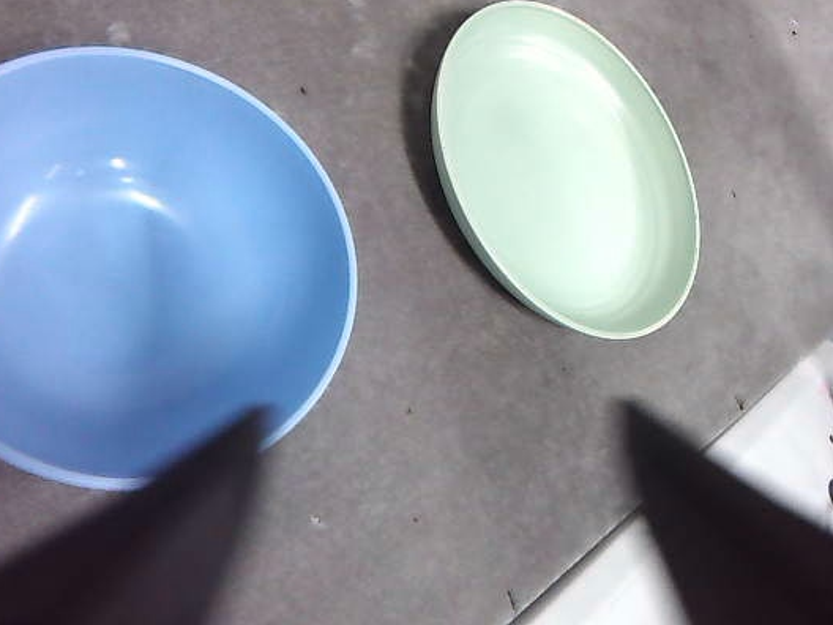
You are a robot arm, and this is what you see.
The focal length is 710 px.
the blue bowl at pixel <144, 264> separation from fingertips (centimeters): 18.2
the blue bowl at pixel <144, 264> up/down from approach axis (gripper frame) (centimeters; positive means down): 2.7
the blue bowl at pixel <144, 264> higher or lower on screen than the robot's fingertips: higher
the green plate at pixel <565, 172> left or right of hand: right
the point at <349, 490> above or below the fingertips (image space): below
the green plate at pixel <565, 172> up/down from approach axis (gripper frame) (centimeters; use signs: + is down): 3.3
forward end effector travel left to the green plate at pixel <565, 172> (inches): 11.8
